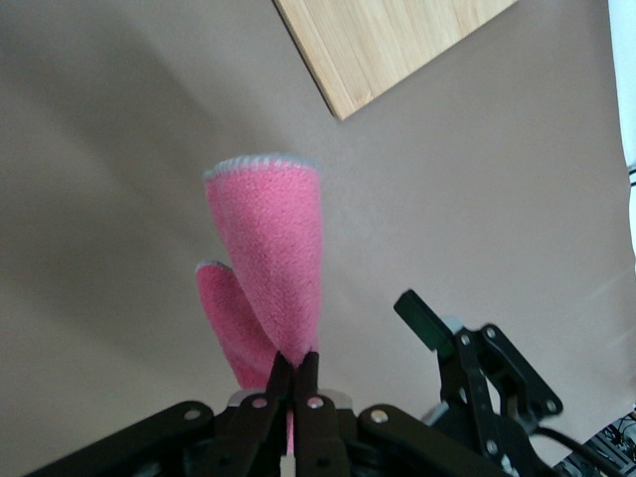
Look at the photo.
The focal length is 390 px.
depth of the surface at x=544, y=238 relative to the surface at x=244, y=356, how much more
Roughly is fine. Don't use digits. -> Forty centimetres.
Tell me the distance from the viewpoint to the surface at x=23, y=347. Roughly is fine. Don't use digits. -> Thirty-eight centimetres.
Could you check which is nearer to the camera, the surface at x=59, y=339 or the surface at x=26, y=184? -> The surface at x=26, y=184.
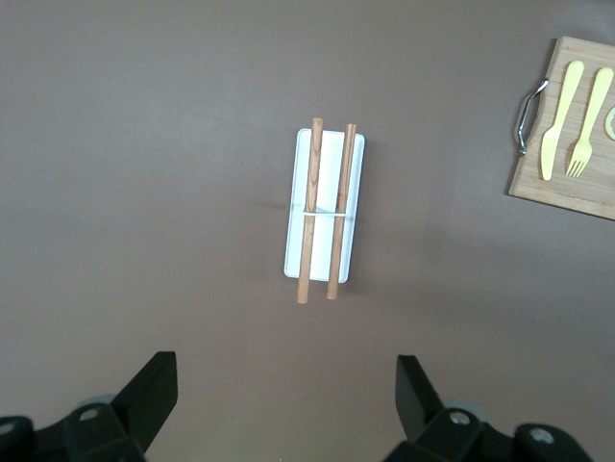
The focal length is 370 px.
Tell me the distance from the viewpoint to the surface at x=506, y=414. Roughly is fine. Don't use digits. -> Sixty-four centimetres.
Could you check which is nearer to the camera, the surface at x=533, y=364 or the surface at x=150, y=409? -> The surface at x=150, y=409.
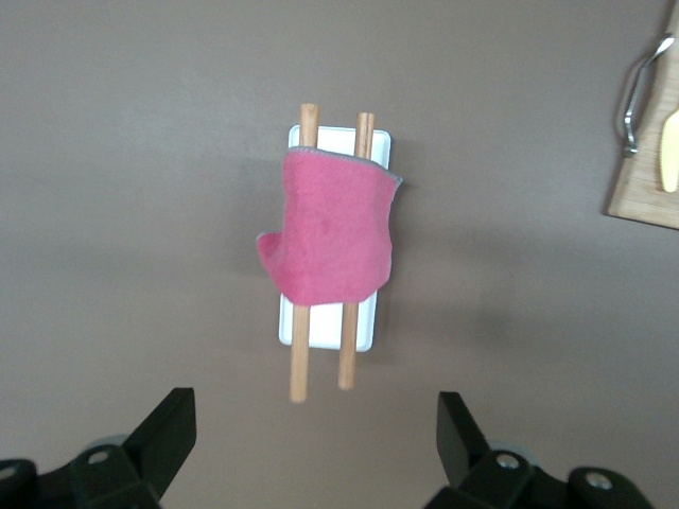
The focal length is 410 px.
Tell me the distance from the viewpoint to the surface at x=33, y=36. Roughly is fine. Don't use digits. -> Forty-three centimetres.
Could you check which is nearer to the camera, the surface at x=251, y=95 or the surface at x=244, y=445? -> The surface at x=251, y=95.
